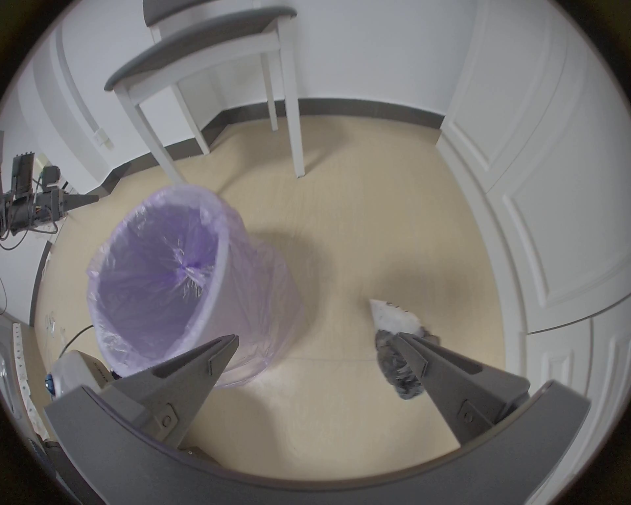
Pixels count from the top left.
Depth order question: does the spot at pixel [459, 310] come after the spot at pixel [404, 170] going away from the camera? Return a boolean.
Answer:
False
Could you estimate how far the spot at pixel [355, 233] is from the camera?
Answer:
41.3 cm
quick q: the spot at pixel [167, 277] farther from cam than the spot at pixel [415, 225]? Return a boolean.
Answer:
False
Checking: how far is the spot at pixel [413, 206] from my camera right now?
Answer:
44.6 cm
